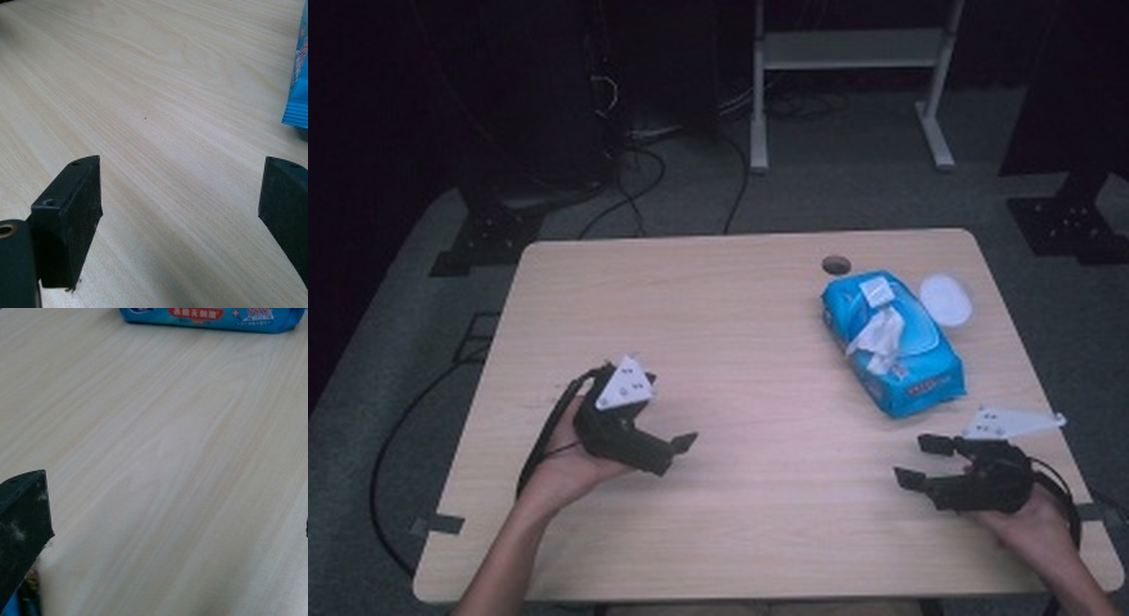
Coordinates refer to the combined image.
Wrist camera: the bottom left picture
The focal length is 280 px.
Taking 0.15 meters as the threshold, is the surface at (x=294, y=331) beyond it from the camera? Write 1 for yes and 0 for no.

1

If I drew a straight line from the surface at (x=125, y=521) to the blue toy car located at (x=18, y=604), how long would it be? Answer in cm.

About 8.1 centimeters apart.

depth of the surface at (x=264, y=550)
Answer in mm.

175 millimeters, roughly.

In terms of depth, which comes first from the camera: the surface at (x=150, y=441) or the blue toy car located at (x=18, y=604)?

It looks like the blue toy car located at (x=18, y=604) is nearer.

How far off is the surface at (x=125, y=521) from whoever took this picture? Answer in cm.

Estimated at 19.5 centimeters.

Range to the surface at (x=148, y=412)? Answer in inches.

It's 10.0 inches away.

